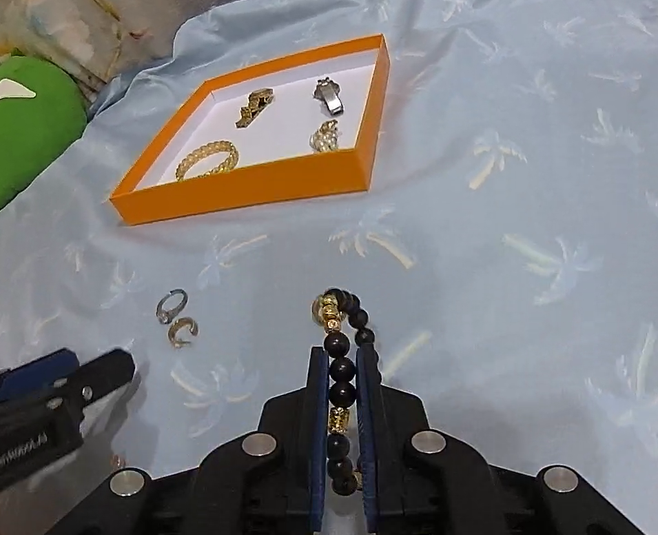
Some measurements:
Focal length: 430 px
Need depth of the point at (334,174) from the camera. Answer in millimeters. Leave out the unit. 252
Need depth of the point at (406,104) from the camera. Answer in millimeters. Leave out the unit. 304
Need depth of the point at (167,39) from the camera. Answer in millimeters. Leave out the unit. 562
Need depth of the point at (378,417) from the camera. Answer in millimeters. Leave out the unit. 86
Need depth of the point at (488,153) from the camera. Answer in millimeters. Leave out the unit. 245
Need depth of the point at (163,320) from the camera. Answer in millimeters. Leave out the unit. 235
